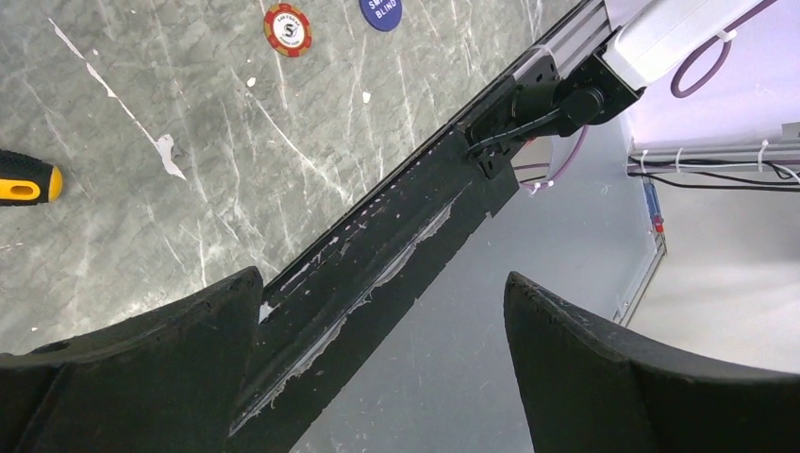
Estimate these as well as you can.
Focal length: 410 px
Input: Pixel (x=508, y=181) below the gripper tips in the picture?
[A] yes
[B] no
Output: B
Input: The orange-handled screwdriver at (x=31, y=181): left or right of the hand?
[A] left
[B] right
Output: A
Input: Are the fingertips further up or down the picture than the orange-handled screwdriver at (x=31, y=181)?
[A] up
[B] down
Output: B
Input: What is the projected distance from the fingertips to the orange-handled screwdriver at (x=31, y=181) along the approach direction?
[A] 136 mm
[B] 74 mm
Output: B
